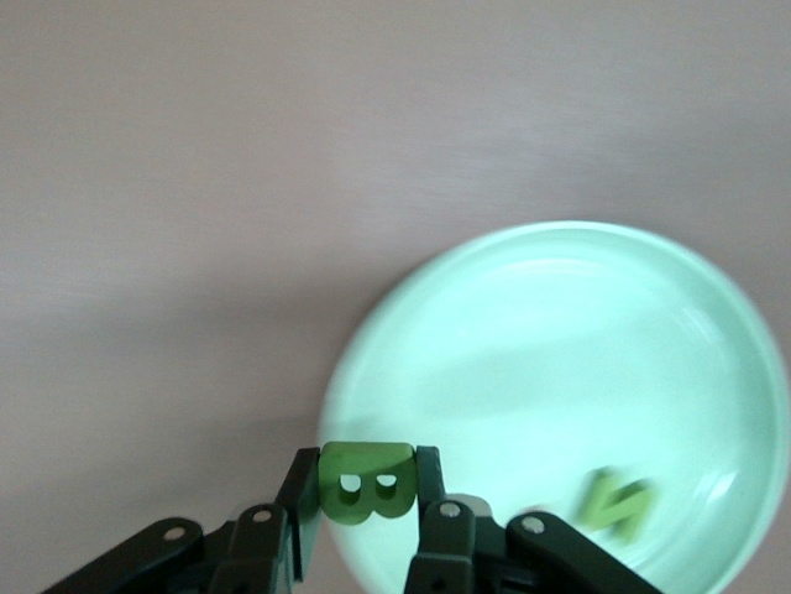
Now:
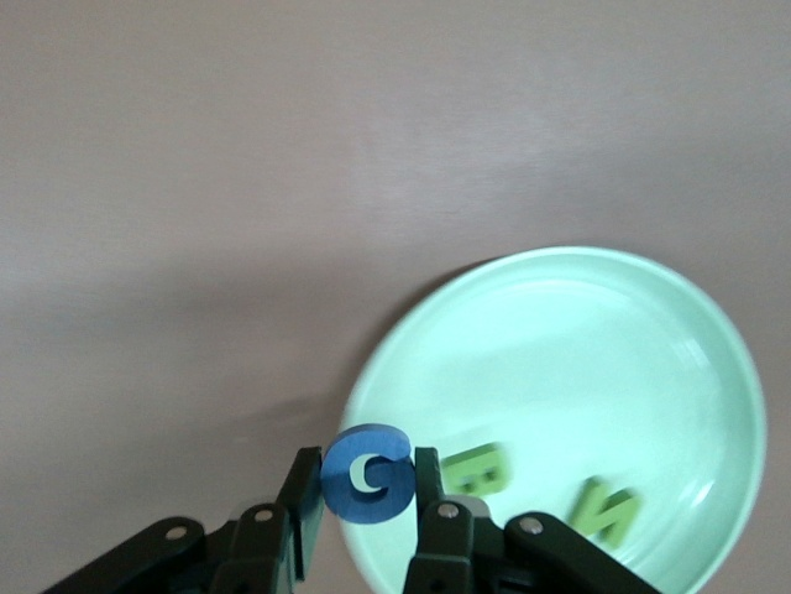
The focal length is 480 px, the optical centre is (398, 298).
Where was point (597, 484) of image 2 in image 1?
[607, 475]
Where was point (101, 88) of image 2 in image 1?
[69, 80]
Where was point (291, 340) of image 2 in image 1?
[275, 334]
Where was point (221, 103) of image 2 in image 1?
[192, 89]
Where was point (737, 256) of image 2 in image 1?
[752, 227]
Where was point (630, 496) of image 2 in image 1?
[644, 488]
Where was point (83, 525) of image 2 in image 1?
[74, 529]
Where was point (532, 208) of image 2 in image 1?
[524, 184]
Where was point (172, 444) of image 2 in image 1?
[159, 445]
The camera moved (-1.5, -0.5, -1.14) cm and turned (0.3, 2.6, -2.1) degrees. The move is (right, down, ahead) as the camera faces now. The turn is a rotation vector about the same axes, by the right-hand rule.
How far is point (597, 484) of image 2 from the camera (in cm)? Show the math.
In image 1: (607, 475)
Lens distortion: small
With the camera's turn undone = (607, 475) rotated by (-0.3, -2.6, 2.1) degrees = (575, 482)
Shift in x = 575 − 597 = -22 px
Pixels from centre = 575 − 398 = 177 px
Depth = (focal length × move right − pixels from centre × move ahead) ÷ shift = (480 × (-1.5) − 177 × (-1.14)) ÷ (-22) = (-720 − (-201.78)) ÷ (-22) = -518.22 ÷ (-22) = 23.6 cm
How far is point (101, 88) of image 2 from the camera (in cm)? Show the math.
In image 1: (69, 80)
Lens distortion: small
With the camera's turn undone = (69, 80) rotated by (-0.3, -2.6, 2.1) degrees = (45, 63)
Shift in x = 45 − 101 = -56 px
Pixels from centre = 45 − 398 = -353 px
Depth = (focal length × move right − pixels from centre × move ahead) ÷ shift = (480 × (-1.5) − (-353) × (-1.14)) ÷ (-56) = (-720 − 402.42) ÷ (-56) = -1122.42 ÷ (-56) = 20.0 cm
